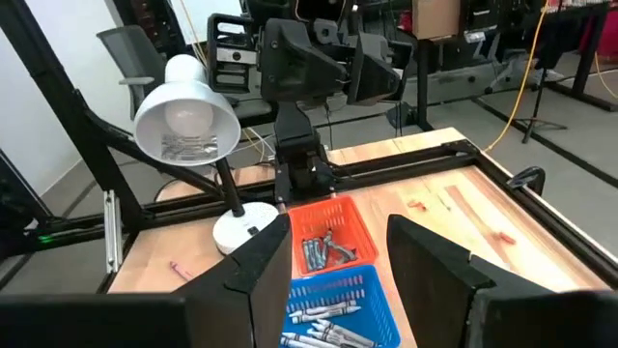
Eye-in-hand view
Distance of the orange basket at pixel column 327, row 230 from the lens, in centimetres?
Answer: around 55.2 centimetres
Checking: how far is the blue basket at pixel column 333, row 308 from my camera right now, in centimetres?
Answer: around 42.2 centimetres
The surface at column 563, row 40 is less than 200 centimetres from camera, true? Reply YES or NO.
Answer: NO
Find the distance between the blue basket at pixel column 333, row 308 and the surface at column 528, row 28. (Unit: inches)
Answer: around 95.1 inches
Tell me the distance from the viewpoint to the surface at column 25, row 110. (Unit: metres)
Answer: around 2.268 metres
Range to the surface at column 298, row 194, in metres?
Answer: around 0.626 metres
